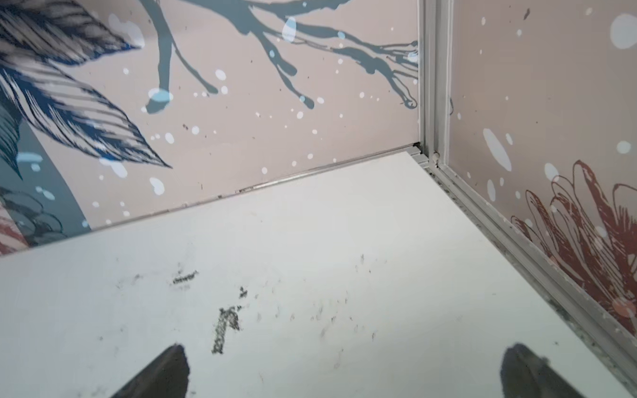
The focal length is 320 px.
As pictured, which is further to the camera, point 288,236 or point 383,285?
point 288,236

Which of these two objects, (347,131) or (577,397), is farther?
(347,131)

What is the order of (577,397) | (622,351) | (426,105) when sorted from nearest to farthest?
(577,397) < (622,351) < (426,105)

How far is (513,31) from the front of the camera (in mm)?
313

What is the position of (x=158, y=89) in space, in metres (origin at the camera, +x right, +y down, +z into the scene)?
(-0.221, -0.145, 0.460)

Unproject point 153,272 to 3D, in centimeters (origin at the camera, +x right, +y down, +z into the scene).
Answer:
(-19.1, 7.9, 40.1)

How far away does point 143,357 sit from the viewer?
313mm

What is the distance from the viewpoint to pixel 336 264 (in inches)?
13.88

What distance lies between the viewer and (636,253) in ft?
0.816

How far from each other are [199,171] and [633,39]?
52.7 centimetres

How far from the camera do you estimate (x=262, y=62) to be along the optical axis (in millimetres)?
461

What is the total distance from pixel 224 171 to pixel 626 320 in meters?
0.526

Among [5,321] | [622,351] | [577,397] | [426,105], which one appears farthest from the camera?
[426,105]

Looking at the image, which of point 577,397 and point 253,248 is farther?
point 253,248

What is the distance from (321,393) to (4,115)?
0.512 m

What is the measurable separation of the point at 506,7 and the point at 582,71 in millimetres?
113

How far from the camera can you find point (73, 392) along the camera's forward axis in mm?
301

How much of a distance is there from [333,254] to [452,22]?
34.1 cm

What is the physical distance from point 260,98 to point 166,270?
253mm

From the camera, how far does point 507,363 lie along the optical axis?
3.60 inches

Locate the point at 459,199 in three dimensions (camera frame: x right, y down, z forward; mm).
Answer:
(216, 1, 469)

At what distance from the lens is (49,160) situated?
48.3cm

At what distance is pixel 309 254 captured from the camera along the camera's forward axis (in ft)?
1.222
